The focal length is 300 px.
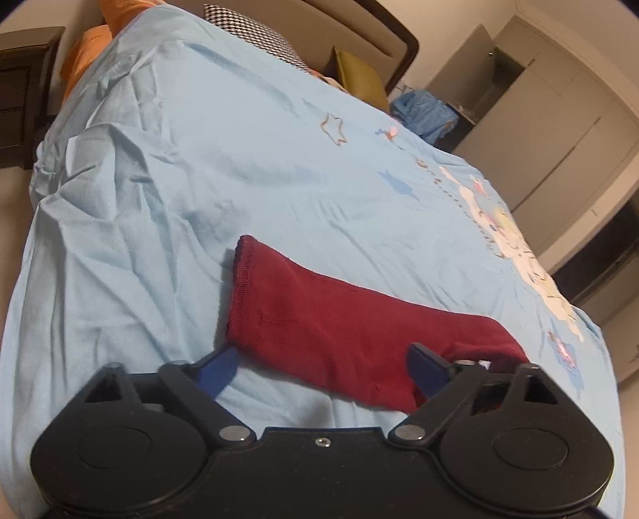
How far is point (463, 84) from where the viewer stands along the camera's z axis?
2509 mm

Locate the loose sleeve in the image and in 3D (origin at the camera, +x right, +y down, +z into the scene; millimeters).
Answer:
[340, 319], at (10, 32, 229)

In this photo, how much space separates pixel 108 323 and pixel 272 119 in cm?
33.6

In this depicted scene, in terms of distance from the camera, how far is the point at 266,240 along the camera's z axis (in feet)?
0.820

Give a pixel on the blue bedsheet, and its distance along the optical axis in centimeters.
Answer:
(180, 160), 18.0 centimeters

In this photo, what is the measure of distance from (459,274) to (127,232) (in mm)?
483

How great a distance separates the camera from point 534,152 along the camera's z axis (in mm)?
2149

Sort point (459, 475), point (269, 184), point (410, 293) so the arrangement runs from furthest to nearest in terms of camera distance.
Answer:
point (410, 293) > point (269, 184) > point (459, 475)

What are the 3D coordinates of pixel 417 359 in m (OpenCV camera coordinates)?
(0.043, 0.039, 0.136)

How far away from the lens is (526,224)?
2378mm

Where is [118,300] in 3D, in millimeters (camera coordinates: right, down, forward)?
(-94, 10, 111)

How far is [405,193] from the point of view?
59.9cm

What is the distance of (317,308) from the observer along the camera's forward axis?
0.733 feet

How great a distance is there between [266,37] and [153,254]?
1.112 m

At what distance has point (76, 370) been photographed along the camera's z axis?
0.271ft

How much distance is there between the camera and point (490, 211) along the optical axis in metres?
1.219

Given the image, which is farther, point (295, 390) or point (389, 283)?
point (389, 283)

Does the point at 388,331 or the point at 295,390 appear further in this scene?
the point at 388,331

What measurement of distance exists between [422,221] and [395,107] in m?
2.337
